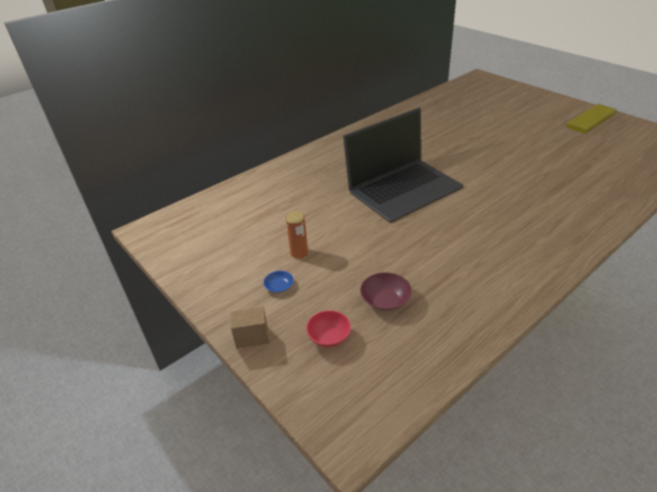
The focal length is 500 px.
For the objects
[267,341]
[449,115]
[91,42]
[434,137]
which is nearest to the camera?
[267,341]

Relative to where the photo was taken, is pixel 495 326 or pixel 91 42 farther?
pixel 91 42

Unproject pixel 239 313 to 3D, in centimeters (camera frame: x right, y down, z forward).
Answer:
(-20.7, 15.8, 116.9)

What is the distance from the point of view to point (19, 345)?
2.393 meters

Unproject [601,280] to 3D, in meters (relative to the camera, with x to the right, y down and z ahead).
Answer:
(1.386, 0.174, 2.504)

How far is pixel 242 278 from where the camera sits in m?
1.368

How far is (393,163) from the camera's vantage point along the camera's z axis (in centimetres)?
170.4

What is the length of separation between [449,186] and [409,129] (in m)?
0.240

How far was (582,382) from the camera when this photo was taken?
2.059 metres

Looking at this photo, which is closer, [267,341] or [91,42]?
[267,341]

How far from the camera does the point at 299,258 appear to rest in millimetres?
1413

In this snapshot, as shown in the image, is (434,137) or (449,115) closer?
(434,137)

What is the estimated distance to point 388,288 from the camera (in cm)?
130.0

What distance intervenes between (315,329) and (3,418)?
1670 mm

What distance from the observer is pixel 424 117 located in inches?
81.06

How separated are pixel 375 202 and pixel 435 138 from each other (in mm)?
500

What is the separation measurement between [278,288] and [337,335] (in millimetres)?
227

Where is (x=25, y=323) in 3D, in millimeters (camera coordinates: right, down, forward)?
(-1500, 383, 2503)

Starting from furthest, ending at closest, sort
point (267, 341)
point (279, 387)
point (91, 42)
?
1. point (91, 42)
2. point (267, 341)
3. point (279, 387)

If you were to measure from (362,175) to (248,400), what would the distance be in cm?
107.7

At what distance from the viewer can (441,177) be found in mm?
1679

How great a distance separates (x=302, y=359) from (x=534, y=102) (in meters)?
1.610

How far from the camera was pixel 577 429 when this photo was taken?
6.246ft
